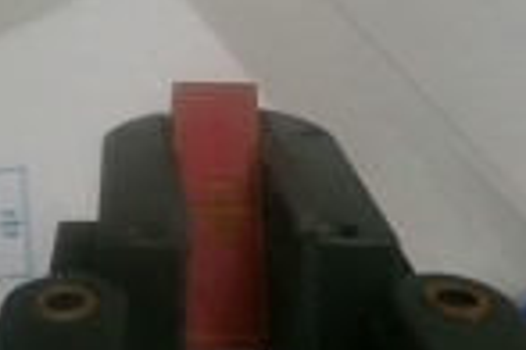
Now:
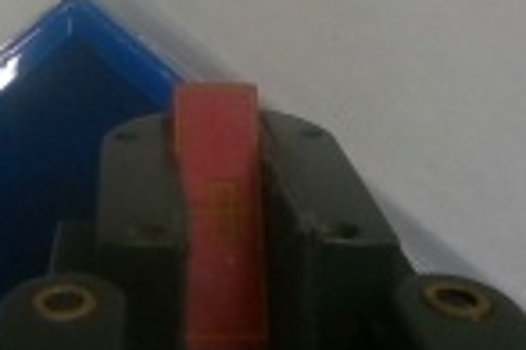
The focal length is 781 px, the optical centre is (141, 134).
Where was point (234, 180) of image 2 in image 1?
moved
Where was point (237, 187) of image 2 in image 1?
moved
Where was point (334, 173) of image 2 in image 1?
on the gripper
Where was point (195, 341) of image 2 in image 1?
on the gripper
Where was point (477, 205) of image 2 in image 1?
out of view
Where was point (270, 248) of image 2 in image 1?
on the gripper
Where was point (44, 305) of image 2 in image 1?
on the gripper
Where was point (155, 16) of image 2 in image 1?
out of view
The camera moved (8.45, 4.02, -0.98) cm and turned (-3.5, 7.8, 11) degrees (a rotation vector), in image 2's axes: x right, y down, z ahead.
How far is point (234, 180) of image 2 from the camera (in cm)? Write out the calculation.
Match in image 1: it moved, so can't triangulate
Depth by eye ≈ 9.8 cm
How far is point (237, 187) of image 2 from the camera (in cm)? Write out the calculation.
Match in image 1: it moved, so can't triangulate
Depth by eye ≈ 9.7 cm
